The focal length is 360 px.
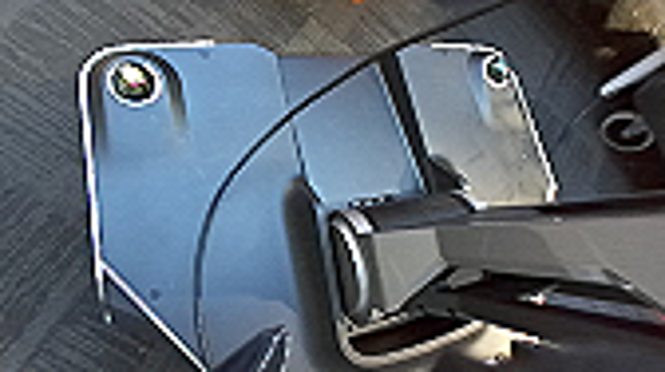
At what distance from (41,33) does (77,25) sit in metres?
0.055

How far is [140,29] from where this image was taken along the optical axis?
0.652 metres

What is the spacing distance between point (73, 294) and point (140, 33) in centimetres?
47.0

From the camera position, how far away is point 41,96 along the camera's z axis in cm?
58.4

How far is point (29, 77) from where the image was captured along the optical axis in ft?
1.907

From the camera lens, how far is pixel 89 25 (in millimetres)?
623

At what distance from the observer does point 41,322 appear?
0.544 metres

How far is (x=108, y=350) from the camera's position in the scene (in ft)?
1.875

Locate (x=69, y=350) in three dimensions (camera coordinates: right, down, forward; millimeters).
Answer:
(-406, 243, 553)

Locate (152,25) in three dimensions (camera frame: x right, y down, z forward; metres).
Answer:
(-0.328, -0.319, 0.661)

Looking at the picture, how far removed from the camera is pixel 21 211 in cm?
55.3

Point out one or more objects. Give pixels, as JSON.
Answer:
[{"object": "dark carpet", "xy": [41, 148]}]

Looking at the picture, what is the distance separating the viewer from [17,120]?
0.569m
